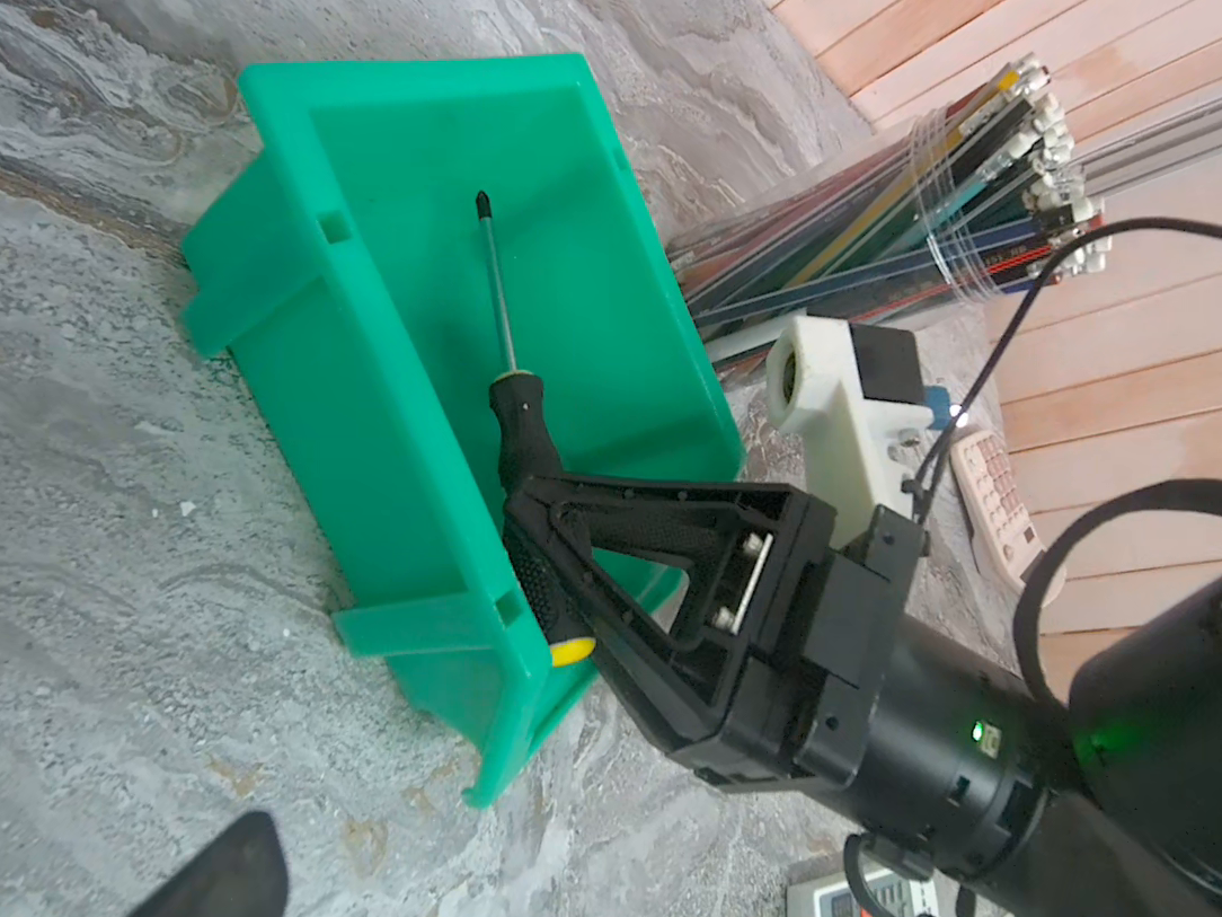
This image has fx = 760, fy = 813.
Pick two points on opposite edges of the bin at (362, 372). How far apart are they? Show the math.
Actual size ≈ 13.3 cm
Opposite edges: (293, 475), (674, 278)
Size in pixels = √((674 - 293)² + (475 - 278)²) = 429 px
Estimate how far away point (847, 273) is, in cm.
32.7
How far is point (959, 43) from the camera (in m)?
0.649
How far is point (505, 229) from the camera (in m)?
0.291
